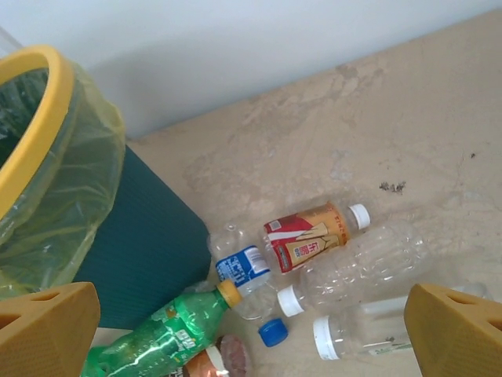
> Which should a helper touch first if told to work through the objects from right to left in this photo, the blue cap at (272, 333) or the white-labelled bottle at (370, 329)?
the white-labelled bottle
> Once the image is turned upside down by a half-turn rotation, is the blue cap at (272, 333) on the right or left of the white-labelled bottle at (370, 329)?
right
